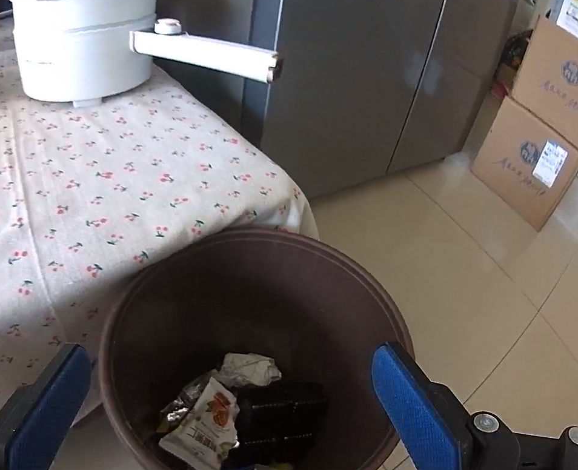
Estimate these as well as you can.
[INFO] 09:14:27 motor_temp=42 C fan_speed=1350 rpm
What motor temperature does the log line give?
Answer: The log line gives a motor temperature of 42 C.
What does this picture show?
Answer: It shows a round brown bin holding wrappers and a black item, next to a flower-patterned cloth with a white appliance on it, with grey cabinets and cardboard boxes behind.
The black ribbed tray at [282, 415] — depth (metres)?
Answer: 0.397 m
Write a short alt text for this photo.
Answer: A gripper's two blue fingers reach over a dark brown bin with a few pieces of rubbish in it.
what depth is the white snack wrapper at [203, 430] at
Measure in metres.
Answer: 0.357 m
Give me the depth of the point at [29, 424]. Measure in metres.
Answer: 0.061 m
